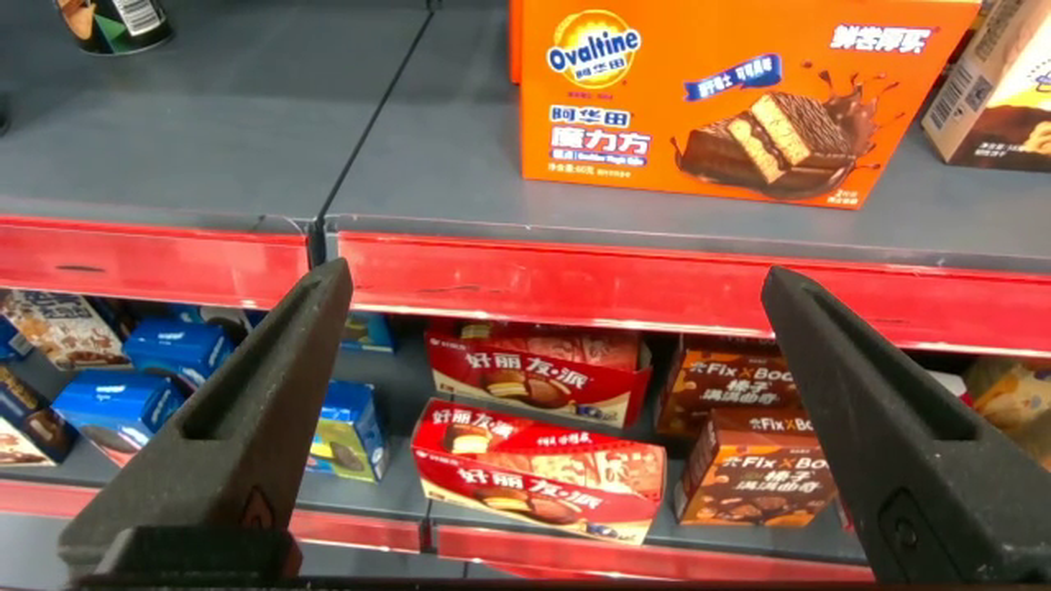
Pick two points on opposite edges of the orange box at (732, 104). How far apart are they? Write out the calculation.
True span: about 16.8 cm
Edge pixels: (521, 104), (920, 104)
Span in the image = 920 - 521 = 399 px
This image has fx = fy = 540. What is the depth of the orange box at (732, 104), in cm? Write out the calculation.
Distance = focal length * true span / span in the image = 540 * 16.8 / 399 = 22.7 cm
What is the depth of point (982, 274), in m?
0.237
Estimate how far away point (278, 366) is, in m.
0.089
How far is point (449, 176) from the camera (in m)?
0.289
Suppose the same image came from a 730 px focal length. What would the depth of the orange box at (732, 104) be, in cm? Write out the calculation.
Distance = focal length * true span / span in the image = 730 * 16.8 / 399 = 30.7 cm
